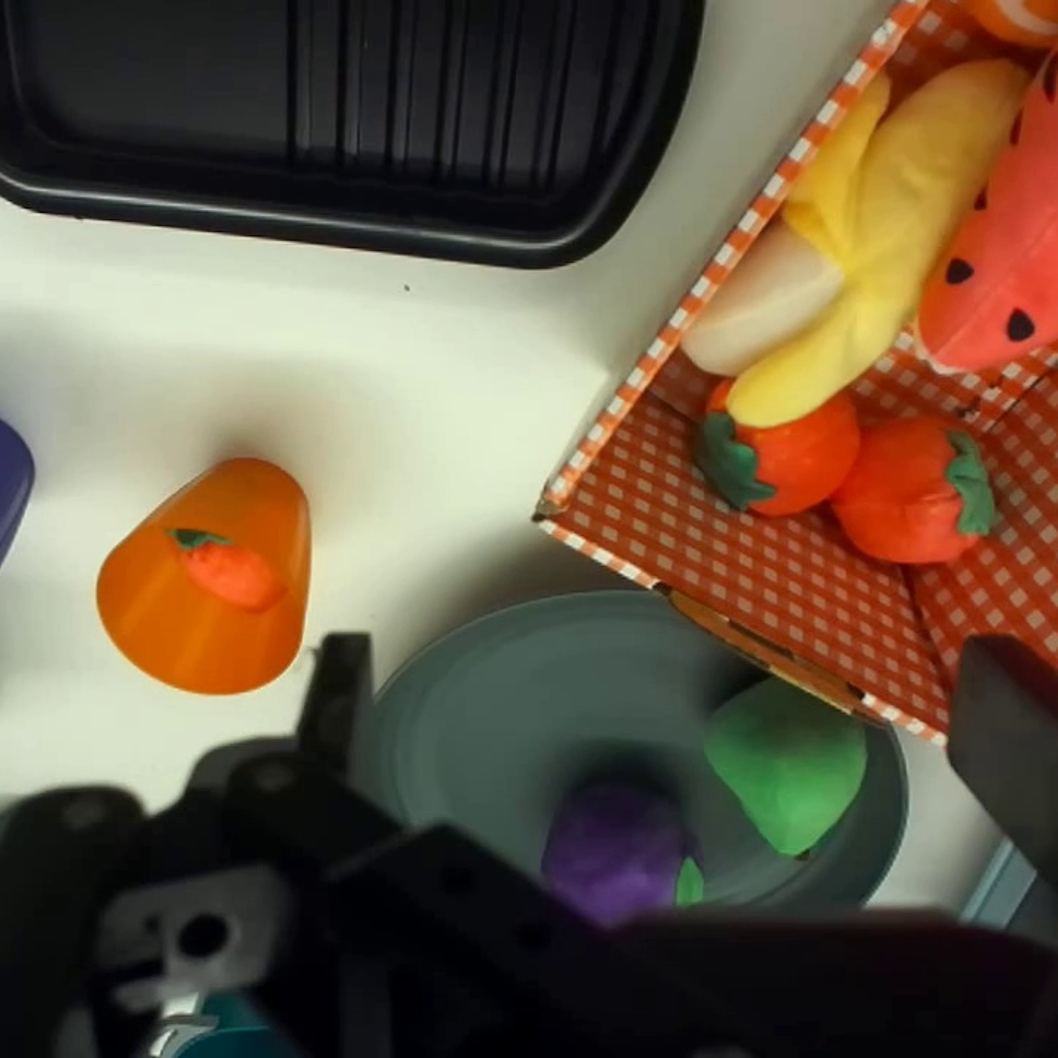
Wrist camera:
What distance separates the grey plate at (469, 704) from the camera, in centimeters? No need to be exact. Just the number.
50

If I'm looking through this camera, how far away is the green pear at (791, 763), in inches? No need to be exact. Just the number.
17

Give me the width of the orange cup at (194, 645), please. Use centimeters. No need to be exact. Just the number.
9

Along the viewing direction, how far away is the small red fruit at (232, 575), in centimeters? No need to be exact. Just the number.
42

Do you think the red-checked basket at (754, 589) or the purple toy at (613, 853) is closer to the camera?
red-checked basket

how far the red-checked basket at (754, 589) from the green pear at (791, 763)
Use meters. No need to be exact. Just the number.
0.10

